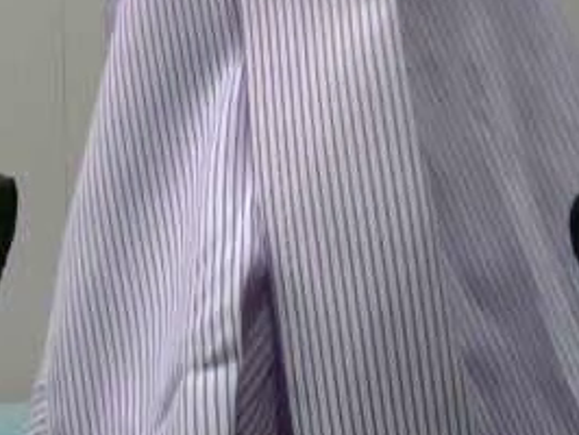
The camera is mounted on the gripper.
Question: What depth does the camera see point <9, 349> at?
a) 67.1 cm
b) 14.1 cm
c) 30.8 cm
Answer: a

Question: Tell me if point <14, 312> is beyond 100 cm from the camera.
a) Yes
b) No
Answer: b

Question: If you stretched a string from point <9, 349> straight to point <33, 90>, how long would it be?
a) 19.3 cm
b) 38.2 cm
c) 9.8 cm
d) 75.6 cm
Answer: a

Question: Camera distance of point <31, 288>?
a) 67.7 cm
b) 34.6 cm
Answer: a

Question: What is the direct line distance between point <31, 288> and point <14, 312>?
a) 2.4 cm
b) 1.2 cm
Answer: a

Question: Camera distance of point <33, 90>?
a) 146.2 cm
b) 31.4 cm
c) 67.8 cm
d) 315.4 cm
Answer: c

